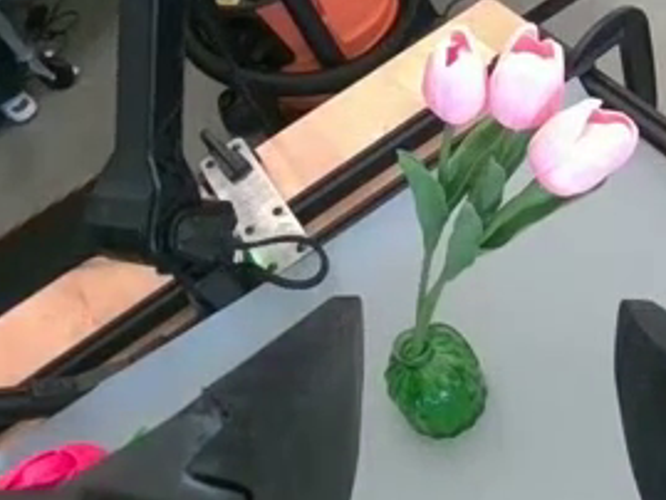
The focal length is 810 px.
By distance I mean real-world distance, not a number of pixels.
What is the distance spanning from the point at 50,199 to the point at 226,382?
241.6 centimetres

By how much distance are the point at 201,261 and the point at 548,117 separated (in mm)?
369

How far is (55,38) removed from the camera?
114.40 inches

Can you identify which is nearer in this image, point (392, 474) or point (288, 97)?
point (392, 474)

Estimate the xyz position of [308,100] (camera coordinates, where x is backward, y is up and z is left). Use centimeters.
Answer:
(-186.0, 35.0, 5.4)

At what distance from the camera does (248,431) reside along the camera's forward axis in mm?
69

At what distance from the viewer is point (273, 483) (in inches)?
2.52

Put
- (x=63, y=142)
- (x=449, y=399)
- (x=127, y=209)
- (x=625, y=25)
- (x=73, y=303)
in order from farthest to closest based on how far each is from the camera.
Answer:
(x=63, y=142) > (x=73, y=303) > (x=625, y=25) > (x=127, y=209) > (x=449, y=399)

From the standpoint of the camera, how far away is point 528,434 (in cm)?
54.5

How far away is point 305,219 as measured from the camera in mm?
730

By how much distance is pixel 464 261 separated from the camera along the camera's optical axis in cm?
41.2

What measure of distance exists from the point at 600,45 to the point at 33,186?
2066mm

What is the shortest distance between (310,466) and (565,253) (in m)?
0.569

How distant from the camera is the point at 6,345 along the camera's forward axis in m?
0.796

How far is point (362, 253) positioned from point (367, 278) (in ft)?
0.082

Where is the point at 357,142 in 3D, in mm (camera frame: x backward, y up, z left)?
(-758, 103, -25)

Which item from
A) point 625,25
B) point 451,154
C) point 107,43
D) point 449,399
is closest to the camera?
point 451,154

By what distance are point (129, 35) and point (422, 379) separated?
32.2cm

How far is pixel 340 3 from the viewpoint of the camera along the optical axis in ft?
6.030

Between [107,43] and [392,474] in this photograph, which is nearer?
[392,474]

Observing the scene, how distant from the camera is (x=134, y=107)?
0.590 meters

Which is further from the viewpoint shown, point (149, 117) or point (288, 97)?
point (288, 97)

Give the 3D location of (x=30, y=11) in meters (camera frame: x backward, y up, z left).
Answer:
(-2.893, 0.851, 1.063)
